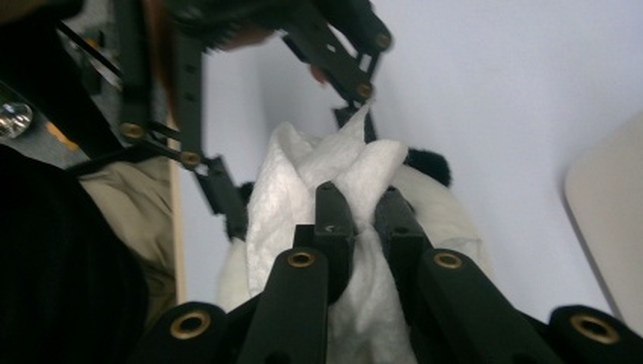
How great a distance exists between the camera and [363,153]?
0.11 m

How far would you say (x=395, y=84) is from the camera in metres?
0.29

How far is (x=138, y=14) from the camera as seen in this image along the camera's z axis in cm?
11.3

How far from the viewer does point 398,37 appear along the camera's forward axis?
30.8cm

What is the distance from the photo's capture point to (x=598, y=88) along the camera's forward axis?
0.28m

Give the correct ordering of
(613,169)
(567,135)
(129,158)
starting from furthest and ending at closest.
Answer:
(129,158), (567,135), (613,169)

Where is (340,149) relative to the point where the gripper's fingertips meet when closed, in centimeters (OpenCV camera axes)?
(-0.2, -1.8, 0.6)

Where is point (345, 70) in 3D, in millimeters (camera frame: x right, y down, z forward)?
(10, -48, 141)

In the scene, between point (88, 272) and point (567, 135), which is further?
point (88, 272)

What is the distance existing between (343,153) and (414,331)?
0.06 meters

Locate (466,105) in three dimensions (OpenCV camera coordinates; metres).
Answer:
(0.122, -0.064, 0.276)

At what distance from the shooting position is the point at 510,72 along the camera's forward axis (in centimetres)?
28.6

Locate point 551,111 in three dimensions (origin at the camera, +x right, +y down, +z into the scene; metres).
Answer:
(0.190, -0.058, 0.270)

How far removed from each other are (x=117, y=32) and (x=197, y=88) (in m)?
0.03

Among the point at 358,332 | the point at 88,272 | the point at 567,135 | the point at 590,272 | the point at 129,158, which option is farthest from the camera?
the point at 129,158

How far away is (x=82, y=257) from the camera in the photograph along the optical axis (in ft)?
0.97

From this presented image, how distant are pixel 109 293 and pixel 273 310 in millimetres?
325

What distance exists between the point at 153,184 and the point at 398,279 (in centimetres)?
36.4

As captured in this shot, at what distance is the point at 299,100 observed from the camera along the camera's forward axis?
0.942ft

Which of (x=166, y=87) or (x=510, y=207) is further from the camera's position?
(x=510, y=207)

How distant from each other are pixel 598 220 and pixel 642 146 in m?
0.06

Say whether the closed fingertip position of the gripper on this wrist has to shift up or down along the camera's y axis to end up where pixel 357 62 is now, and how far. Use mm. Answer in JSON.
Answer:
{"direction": "up", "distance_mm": 59}

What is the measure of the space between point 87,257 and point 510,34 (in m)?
0.44

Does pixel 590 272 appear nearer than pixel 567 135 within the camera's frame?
Yes

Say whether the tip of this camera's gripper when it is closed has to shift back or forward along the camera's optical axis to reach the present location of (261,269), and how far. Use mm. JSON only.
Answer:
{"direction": "back", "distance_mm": 18}

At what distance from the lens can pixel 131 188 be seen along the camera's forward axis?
1.216ft

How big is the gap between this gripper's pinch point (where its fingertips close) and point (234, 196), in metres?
0.05
